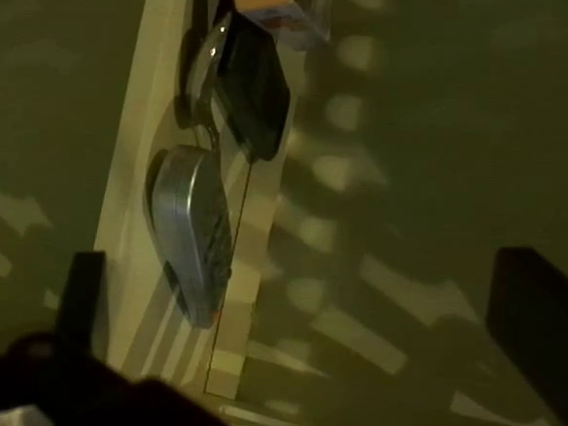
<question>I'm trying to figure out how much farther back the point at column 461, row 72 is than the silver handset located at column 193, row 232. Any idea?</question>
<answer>7.1 inches</answer>
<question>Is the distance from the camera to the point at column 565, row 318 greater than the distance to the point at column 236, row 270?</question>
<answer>no</answer>
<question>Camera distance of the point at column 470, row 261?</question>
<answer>19.5 inches</answer>
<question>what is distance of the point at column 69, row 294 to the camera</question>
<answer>5.2 inches</answer>
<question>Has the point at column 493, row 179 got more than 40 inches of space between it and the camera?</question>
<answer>no</answer>
